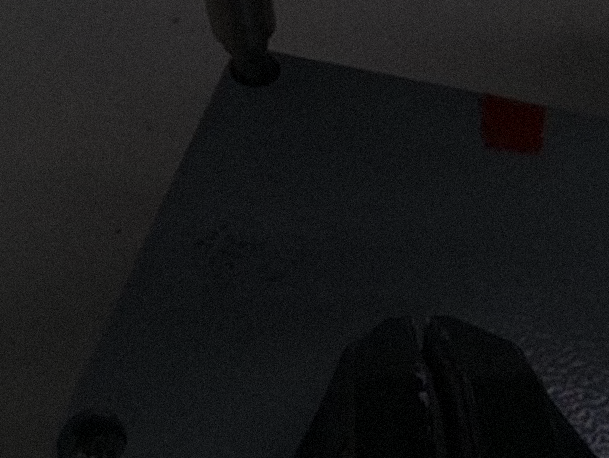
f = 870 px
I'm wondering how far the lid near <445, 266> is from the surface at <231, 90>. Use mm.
It comes to 43 millimeters.
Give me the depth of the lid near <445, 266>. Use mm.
110 millimeters.
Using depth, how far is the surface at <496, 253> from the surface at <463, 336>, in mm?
Straight line: 21 millimeters.
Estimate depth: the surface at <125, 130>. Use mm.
About 197 millimeters from the camera.
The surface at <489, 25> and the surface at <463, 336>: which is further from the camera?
The surface at <489, 25> is further.
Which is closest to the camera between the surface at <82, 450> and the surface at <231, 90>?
Pretty sure it's the surface at <82, 450>.
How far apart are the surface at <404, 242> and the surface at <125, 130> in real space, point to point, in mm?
Close to 103 millimeters.
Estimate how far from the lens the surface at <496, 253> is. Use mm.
That's 113 millimeters.
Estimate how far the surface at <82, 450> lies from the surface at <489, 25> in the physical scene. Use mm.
Looks like 163 millimeters.
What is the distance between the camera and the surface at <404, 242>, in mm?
113 millimeters or so.
